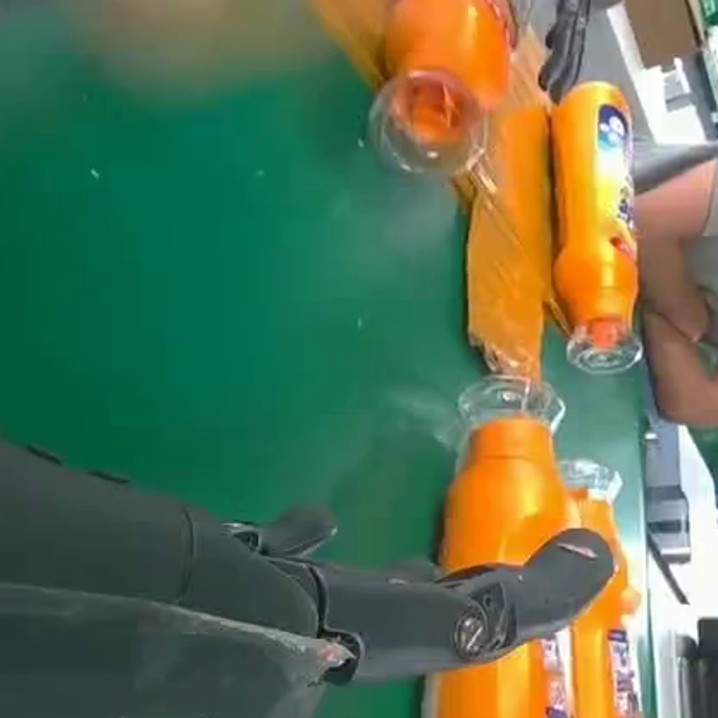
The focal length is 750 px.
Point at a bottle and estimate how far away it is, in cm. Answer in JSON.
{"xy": [596, 274], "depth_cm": 62.9}
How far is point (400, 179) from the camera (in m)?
0.445
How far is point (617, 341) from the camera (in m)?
0.635
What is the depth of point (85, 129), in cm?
23.9
